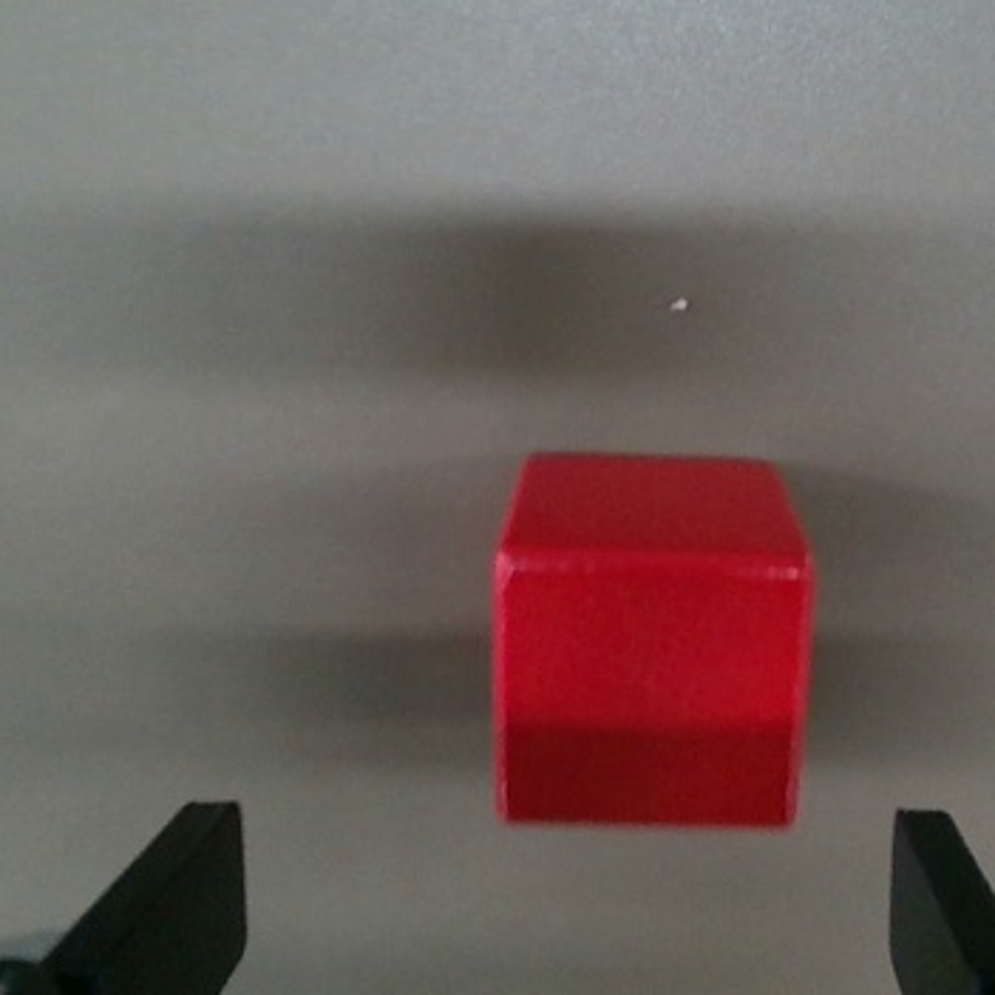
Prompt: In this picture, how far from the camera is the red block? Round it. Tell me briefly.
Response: Depth: 7 inches.

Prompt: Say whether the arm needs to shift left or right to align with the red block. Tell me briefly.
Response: Should be right.

